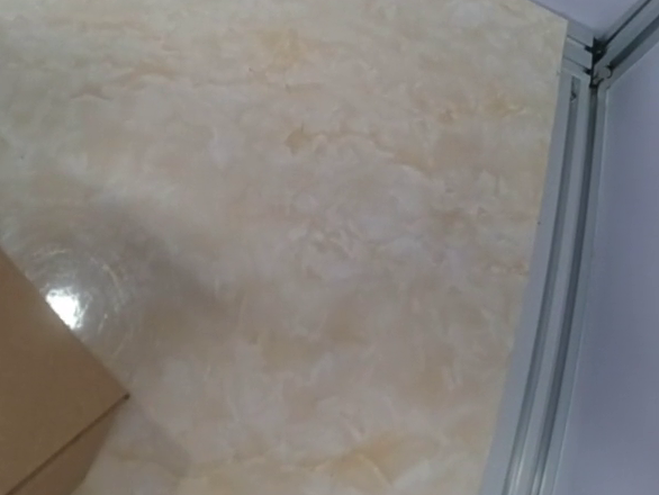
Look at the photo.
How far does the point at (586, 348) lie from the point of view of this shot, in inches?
about 15.6 inches
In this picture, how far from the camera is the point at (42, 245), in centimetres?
about 30.9 centimetres
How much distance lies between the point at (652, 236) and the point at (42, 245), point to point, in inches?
about 16.0 inches
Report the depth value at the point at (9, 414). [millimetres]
about 175 millimetres
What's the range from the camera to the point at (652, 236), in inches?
about 15.1 inches
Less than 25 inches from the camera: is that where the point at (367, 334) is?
yes
